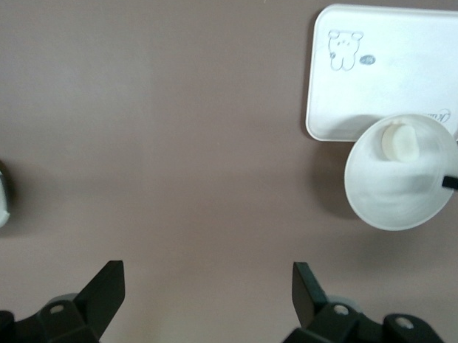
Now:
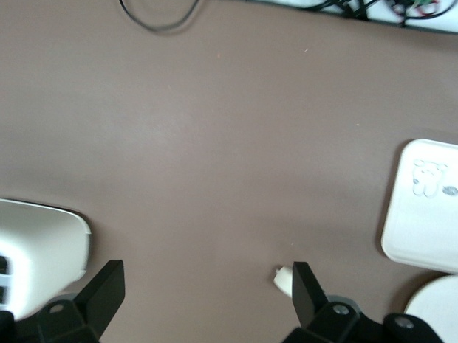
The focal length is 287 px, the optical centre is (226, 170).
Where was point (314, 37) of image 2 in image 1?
out of view
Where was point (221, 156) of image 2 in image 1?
[123, 61]
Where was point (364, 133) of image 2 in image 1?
[273, 9]
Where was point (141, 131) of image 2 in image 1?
[24, 46]
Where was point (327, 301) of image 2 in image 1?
on the gripper
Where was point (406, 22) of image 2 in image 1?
out of view
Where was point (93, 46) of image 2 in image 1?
out of view
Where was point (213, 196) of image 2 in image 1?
[125, 107]
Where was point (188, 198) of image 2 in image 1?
[98, 114]
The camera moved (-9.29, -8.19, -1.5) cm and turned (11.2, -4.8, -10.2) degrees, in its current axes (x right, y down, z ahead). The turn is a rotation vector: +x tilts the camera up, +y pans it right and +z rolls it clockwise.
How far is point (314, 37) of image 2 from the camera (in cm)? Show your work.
Same point in image 1: out of view, so can't triangulate
Depth ~ 50.3 cm
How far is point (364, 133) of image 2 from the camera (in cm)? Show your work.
Same point in image 1: (273, 9)
Lens distortion: small
Corrected for the turn = (273, 9) rotated by (-11.2, 4.8, 10.2) degrees = (315, 85)
Disparity in x = 315 - 364 = -49 px
Pixels from centre = 315 - 226 = 89 px
Depth = (focal length * move right - pixels from centre * move ahead) / disparity = (287 * (-9.29) - 89 * (-1.5)) / (-49) = (-2666.23 - (-133.5)) / (-49) = -2532.73 / (-49) = 51.7 cm
